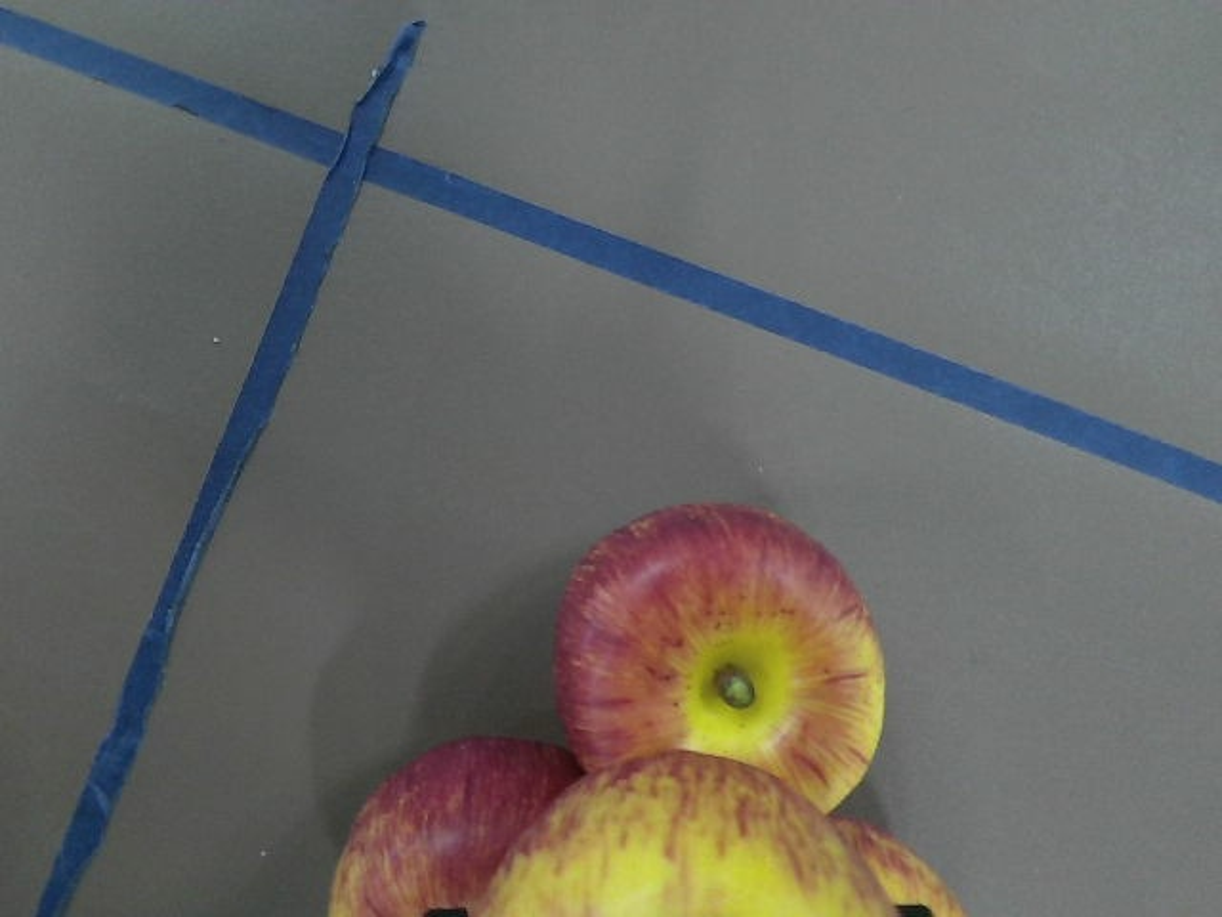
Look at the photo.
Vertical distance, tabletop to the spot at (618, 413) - 0 mm
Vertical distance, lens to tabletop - 232 mm
